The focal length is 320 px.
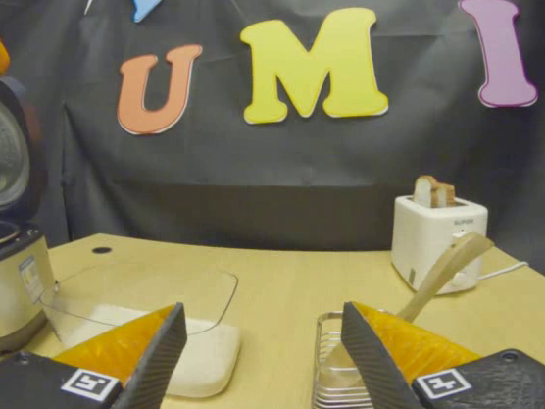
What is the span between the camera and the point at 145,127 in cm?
93.0

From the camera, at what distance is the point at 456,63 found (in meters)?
0.579

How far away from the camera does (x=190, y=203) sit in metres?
0.888

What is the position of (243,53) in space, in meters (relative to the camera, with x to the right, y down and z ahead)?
(-0.074, -0.463, 0.787)

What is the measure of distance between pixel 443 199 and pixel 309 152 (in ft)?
1.113

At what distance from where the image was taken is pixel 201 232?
2.941ft

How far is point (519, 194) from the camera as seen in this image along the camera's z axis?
590 millimetres

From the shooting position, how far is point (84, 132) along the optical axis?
99.1 cm

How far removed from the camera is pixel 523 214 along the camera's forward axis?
1.944ft

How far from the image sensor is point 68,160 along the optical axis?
1038mm

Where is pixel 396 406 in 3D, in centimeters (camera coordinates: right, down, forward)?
(3.6, 6.7, 7.1)

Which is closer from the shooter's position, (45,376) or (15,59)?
(45,376)

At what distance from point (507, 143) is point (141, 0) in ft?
4.328

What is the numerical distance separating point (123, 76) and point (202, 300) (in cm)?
90.5

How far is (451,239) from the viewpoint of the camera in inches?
17.90

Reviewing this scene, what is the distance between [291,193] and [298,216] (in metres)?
0.065

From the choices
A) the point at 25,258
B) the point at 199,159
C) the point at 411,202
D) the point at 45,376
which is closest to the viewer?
the point at 45,376

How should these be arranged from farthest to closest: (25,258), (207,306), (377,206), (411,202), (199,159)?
(199,159) → (377,206) → (411,202) → (207,306) → (25,258)

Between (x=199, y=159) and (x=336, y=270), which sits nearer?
(x=336, y=270)

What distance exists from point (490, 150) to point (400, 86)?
264 mm

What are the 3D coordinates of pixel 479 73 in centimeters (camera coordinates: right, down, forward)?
(47.1, -32.6, 56.1)

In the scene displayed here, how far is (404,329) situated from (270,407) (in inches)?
8.88

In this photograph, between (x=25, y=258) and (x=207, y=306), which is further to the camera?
(x=207, y=306)
